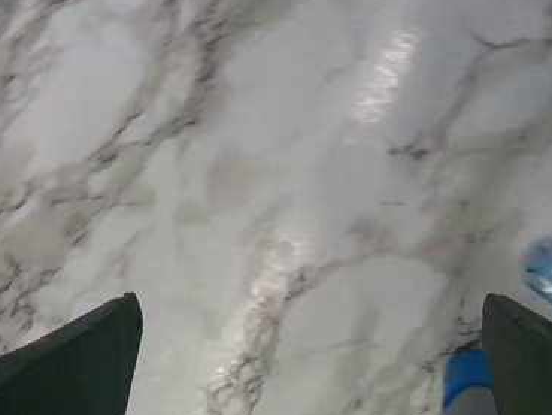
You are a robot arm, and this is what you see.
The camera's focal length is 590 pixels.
the point at [190, 347] depth from viewpoint (inches): 10.6
range to the point at [358, 205] (inches): 9.4
the point at [315, 52] camera range (inches): 9.2
camera range to the point at [394, 300] (inches): 9.4
depth at the point at [551, 2] (inches): 8.2
estimated depth of the point at [343, 239] (inches): 9.5
range to the point at [396, 47] (inches): 8.9
